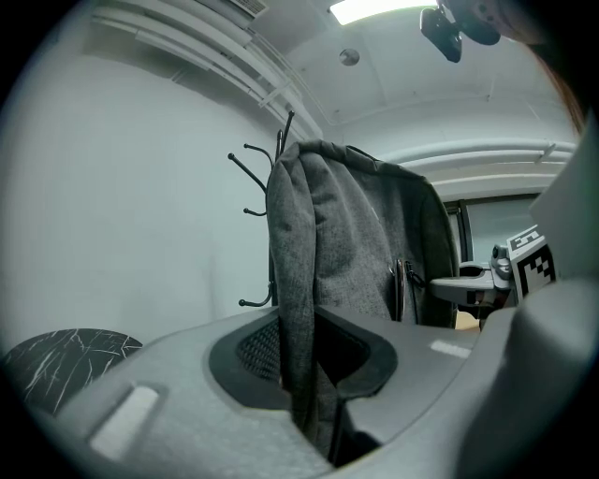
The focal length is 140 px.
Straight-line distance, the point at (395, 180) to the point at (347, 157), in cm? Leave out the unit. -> 8.5
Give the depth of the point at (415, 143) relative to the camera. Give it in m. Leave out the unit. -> 1.159
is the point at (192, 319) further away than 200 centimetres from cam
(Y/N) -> N
